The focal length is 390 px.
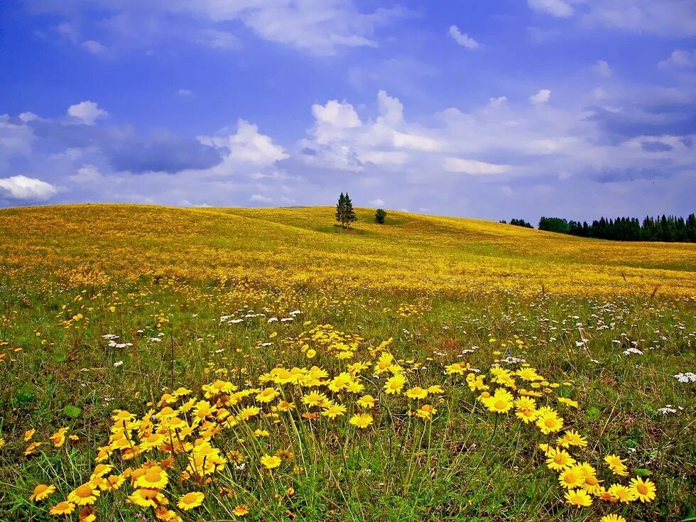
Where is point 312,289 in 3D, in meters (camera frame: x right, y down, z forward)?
(-1.43, 1.16, 15.67)

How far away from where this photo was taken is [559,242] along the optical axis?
183 ft

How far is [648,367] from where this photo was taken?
5.71 m

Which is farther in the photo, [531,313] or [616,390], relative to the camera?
[531,313]

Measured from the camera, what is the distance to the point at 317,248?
3284 centimetres

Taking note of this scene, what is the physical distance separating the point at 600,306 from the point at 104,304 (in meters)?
15.7

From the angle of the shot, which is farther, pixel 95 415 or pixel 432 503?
pixel 95 415

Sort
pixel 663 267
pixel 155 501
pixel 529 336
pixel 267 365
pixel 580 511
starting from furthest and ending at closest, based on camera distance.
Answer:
pixel 663 267 → pixel 529 336 → pixel 267 365 → pixel 580 511 → pixel 155 501

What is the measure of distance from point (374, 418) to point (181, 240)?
28.6m

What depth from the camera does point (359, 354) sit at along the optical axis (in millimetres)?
6145

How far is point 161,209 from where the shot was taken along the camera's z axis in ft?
145

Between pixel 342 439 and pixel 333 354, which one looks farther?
pixel 333 354

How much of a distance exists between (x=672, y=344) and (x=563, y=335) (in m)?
1.83

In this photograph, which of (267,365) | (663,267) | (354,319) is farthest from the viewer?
(663,267)

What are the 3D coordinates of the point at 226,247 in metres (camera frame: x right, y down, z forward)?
(-8.91, -0.99, 28.34)

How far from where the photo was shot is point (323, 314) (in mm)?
10695

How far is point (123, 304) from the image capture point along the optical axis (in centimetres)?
1224

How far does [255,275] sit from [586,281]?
62.6ft

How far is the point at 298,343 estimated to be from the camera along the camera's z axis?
21.9ft

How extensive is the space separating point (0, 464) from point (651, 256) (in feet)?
171

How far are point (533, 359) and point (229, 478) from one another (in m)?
5.38

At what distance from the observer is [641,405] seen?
171 inches

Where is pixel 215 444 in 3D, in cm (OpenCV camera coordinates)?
(-117, 162, 341)
